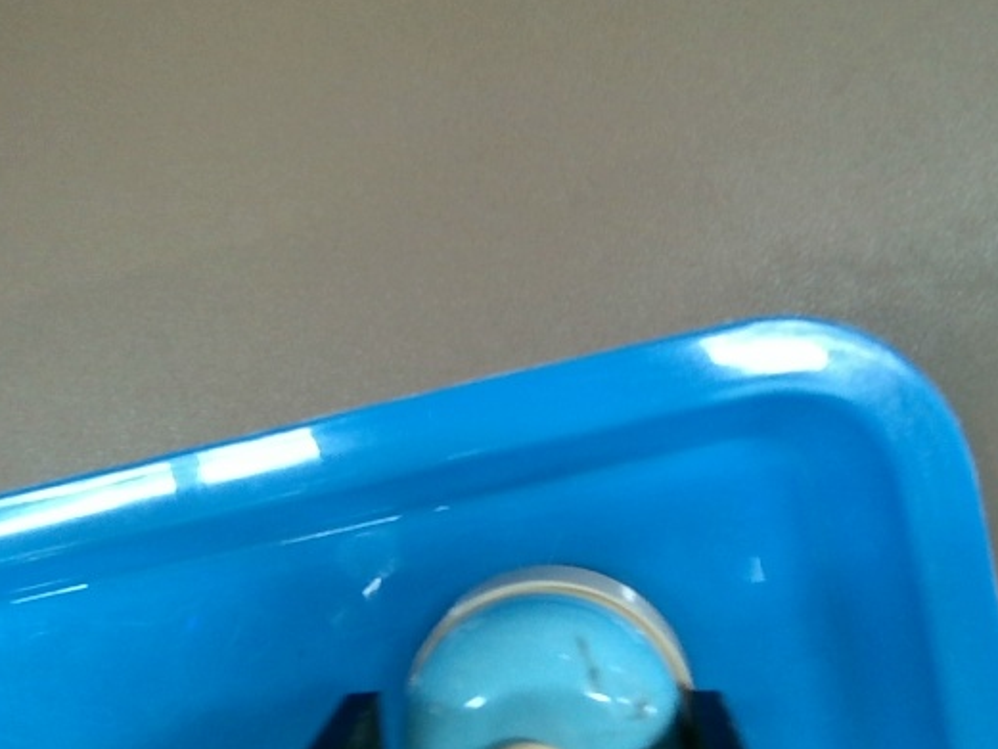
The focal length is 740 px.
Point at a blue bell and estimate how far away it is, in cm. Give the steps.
Position in the image: (548, 725)
Opposite edges: (406, 731), (682, 725)
Apparent size = √((682 - 406)² + (731 - 725)²) = 276 px
True size ≈ 5.4 cm
Distance from the camera = focal length × true size / apparent size = 740 × 5.4 / 276 = 14.5 cm
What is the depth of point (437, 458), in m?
0.14
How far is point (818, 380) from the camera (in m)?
0.14
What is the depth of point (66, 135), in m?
0.17
